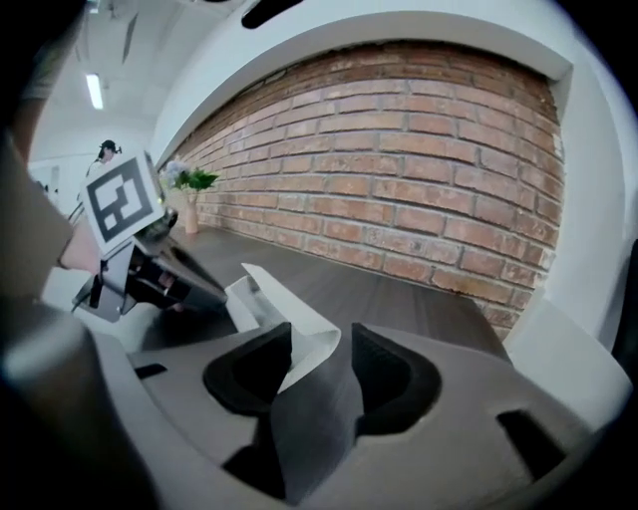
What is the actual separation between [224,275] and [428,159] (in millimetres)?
496

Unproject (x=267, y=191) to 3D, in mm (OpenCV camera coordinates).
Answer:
(-186, -211, 496)

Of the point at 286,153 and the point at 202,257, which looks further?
the point at 286,153

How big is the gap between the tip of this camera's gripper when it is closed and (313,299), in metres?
0.131

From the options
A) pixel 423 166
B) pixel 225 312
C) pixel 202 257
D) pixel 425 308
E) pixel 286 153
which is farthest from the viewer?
pixel 286 153

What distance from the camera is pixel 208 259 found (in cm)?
32.1

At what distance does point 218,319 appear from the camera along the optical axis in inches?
6.32

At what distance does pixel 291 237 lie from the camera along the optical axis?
47.8 centimetres

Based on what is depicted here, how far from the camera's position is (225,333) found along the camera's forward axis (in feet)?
0.480

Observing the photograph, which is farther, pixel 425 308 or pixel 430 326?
pixel 425 308

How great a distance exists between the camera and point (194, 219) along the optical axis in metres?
0.534

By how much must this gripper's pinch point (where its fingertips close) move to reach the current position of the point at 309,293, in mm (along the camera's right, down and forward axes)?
(-11, 19, 144)

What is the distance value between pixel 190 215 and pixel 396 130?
30.77 inches

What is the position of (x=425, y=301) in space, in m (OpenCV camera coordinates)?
(0.204, 0.098, 0.252)

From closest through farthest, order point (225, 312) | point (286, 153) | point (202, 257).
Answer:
1. point (225, 312)
2. point (202, 257)
3. point (286, 153)

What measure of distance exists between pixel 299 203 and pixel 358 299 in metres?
0.324

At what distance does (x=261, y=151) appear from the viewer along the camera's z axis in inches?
18.84

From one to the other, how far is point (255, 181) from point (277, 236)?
23.4 cm

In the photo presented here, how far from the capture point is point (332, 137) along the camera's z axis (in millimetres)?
355

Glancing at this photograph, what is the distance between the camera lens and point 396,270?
0.345 metres

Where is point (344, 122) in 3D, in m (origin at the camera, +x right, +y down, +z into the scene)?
(0.065, -0.348, 0.329)

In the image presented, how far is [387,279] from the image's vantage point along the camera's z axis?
0.338m

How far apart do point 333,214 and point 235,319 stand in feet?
1.088

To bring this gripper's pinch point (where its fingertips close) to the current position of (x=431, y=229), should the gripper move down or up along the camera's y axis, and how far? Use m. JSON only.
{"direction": "up", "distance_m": 0.102}

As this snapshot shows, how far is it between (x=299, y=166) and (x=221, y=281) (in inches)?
14.79

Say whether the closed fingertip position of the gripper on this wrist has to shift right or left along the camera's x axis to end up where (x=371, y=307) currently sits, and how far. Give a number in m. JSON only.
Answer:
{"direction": "right", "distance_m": 0.089}
